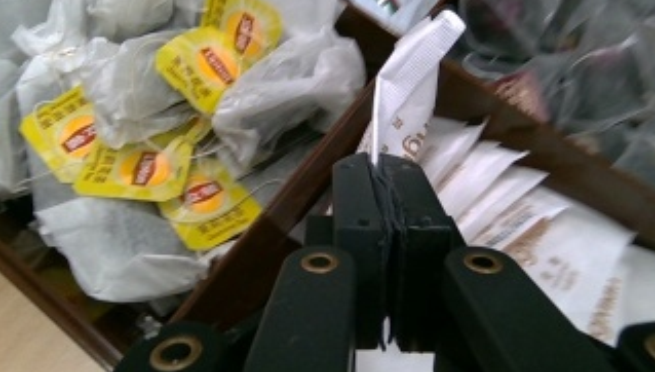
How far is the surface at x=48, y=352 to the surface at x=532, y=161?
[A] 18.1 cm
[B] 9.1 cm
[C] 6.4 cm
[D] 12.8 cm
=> A
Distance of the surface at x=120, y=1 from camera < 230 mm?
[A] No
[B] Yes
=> B
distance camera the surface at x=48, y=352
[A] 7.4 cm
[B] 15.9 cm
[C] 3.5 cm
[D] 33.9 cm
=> B
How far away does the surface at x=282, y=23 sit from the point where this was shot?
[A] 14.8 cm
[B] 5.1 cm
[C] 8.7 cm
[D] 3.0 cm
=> A
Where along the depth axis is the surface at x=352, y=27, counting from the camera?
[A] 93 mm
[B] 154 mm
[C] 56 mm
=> B
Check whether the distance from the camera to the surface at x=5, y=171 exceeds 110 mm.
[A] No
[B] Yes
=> B
